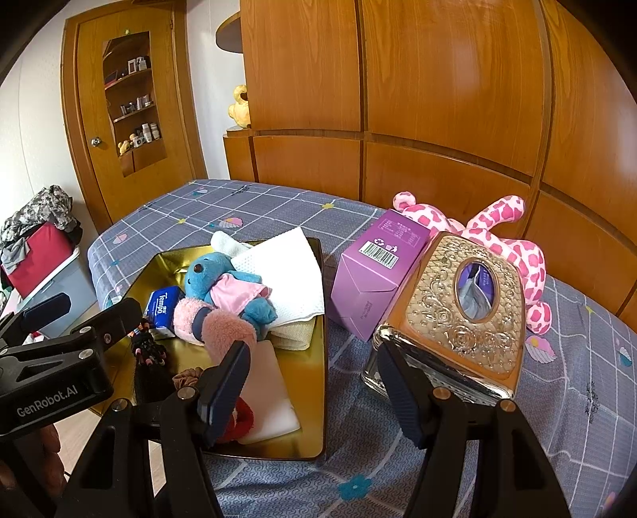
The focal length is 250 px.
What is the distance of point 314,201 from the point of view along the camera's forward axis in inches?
22.88

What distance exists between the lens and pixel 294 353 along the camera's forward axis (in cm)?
26.4

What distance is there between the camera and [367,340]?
0.273m

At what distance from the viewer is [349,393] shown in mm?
224

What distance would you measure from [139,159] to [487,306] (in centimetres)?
295.4

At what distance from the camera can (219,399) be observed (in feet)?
0.238

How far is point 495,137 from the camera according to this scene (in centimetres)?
30.0

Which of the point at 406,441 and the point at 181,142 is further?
the point at 181,142

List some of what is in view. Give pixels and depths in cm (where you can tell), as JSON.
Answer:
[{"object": "blue plush toy", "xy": [207, 274], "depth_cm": 28.2}, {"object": "pink spotted plush", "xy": [513, 243], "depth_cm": 22.0}, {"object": "pink fuzzy sock", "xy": [223, 324], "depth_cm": 22.3}, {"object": "ornate gold tissue box", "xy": [462, 315], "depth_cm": 15.8}, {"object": "purple carton", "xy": [374, 274], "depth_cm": 21.7}, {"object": "gold tray", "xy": [316, 402]}]

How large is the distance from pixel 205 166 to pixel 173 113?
59.0 cm

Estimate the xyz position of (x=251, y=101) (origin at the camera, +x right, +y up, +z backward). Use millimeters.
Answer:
(-199, 558, -610)

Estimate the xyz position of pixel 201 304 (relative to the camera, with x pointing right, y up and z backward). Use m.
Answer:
(-0.129, -0.030, -0.261)

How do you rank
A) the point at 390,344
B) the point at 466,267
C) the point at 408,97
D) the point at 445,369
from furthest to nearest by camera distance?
the point at 408,97, the point at 466,267, the point at 445,369, the point at 390,344

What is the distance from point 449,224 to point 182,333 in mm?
379

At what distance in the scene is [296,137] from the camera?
59.5 cm

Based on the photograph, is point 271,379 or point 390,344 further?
point 271,379

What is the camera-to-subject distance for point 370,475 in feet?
0.506

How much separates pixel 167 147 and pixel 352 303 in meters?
2.025
